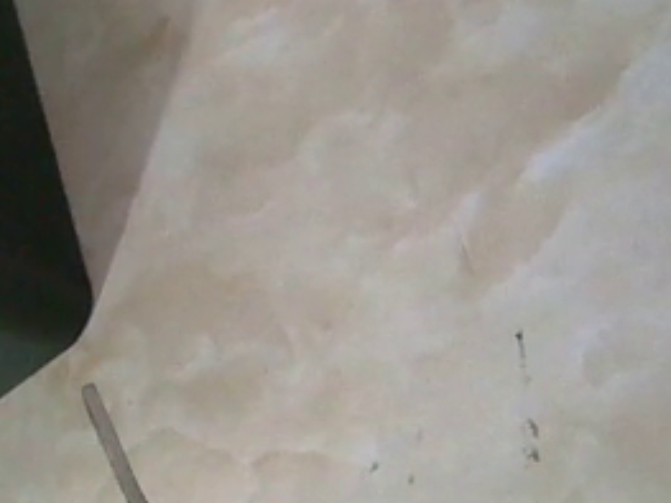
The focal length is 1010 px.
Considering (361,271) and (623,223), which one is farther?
(361,271)

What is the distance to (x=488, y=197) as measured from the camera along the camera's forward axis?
0.650 ft

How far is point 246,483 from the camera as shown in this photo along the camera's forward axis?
213 millimetres

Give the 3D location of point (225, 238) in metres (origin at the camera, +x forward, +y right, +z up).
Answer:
(0.232, -0.026, 0.003)

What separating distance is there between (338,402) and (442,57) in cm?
7.3

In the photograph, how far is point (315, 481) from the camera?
204 mm

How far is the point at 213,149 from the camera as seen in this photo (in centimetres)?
24.0

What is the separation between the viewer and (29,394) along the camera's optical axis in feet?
0.837

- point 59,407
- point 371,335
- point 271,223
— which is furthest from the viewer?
point 59,407

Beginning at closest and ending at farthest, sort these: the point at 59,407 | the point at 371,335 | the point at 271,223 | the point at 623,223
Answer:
1. the point at 623,223
2. the point at 371,335
3. the point at 271,223
4. the point at 59,407

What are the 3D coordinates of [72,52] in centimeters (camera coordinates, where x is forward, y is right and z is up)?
(27.7, -7.4, 5.6)

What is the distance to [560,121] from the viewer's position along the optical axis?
194 mm

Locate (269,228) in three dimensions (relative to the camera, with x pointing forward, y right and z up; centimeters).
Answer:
(22.5, -1.5, 0.5)

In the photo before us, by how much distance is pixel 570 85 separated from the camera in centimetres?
19.5

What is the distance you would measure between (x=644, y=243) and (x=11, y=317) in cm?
13.8

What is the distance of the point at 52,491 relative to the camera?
0.796ft

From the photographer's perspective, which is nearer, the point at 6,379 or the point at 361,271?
the point at 361,271

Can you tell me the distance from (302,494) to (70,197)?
108 millimetres

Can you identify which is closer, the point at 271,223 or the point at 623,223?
the point at 623,223

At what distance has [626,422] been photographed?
0.175m

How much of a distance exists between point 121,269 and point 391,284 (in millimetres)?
77

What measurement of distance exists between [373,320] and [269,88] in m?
0.064

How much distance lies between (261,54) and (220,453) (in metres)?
0.093
